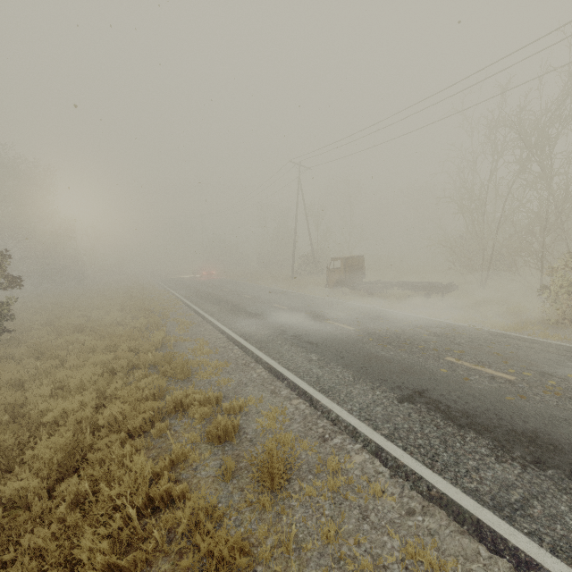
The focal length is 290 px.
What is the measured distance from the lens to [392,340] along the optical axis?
8.98 m

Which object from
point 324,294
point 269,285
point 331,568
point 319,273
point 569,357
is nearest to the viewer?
point 331,568

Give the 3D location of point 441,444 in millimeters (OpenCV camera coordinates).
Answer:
(2403, 2444, 4406)

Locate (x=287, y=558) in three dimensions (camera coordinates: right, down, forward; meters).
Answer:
(0.01, 2.98, 3.13)

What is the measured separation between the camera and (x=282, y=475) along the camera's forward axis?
4.06 metres

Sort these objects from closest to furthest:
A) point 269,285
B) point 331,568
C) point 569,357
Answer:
point 331,568, point 569,357, point 269,285

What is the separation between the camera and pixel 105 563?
302cm

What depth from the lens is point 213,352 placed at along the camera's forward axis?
32.1 ft

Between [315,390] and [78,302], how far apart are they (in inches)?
916

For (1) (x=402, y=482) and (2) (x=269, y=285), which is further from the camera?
(2) (x=269, y=285)

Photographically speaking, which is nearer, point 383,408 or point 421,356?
point 383,408

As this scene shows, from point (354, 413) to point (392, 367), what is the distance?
2139mm

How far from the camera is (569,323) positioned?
9.52 m

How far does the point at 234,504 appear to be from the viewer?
3.84m

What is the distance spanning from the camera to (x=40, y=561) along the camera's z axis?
3.13 meters

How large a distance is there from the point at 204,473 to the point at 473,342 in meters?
7.92

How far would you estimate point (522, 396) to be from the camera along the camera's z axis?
5395 millimetres

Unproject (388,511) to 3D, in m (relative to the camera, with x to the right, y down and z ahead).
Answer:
(1.28, 2.83, 3.59)

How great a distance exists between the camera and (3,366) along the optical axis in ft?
27.4

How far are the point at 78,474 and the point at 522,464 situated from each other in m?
6.84

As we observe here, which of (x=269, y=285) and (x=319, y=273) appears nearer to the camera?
(x=269, y=285)

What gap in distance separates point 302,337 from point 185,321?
7.06 meters
